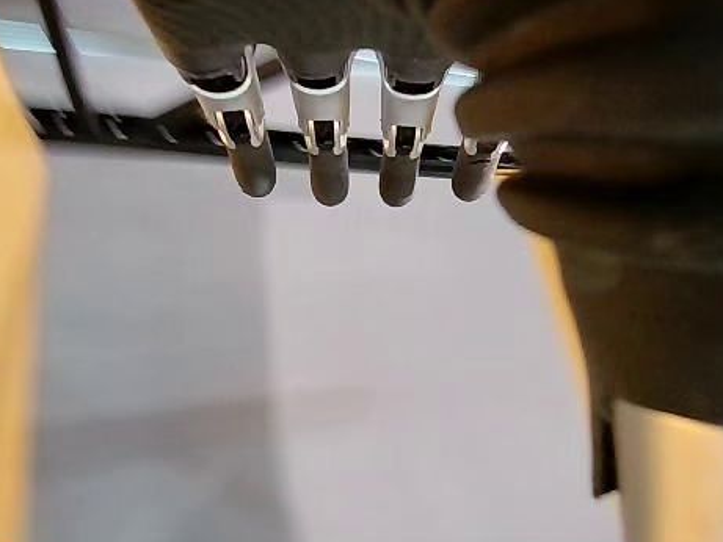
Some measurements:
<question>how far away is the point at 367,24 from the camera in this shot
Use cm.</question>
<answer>8 cm</answer>
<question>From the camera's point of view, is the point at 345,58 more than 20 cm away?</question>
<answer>No</answer>
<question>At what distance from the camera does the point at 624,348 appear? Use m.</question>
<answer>0.06 m</answer>
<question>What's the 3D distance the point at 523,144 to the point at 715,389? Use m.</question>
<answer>0.04 m</answer>
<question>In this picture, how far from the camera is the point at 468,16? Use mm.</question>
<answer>60 mm</answer>
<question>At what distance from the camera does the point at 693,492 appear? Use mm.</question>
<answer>58 mm</answer>
